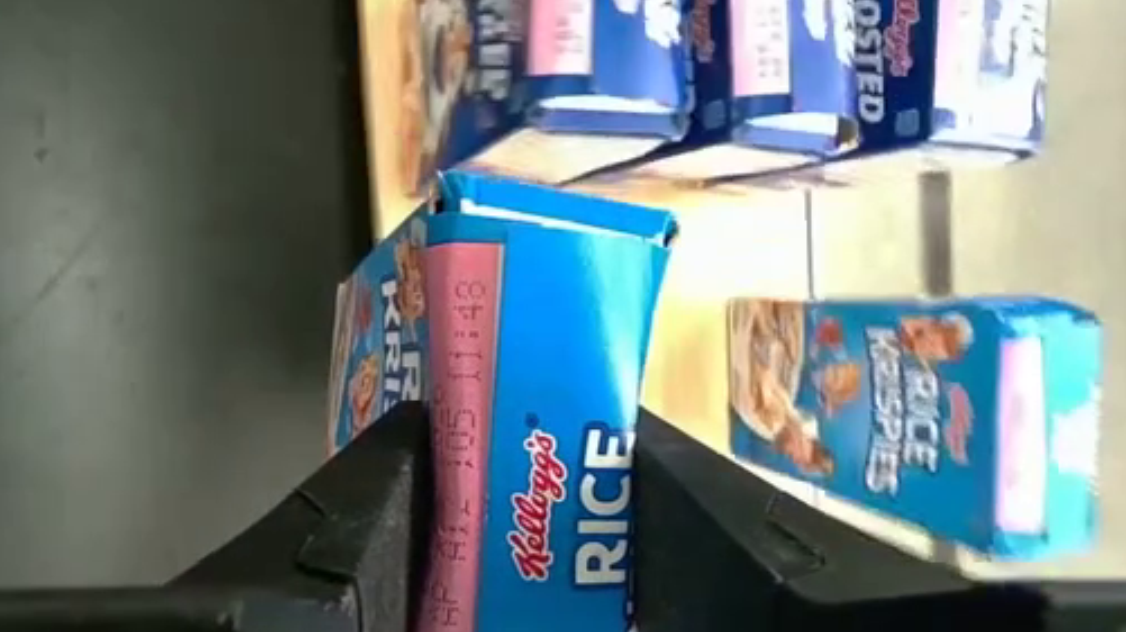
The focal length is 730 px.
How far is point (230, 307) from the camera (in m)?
0.305
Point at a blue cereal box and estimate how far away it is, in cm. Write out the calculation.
Pixel: (918, 401)
Endpoints: (914, 302), (914, 522)
Size in the image = 522 - 302 = 220 px
True size: about 7.2 cm
Depth = focal length * true size / size in the image = 730 * 7.2 / 220 = 23.9 cm
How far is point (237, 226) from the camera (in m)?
0.304
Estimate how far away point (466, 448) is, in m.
0.087
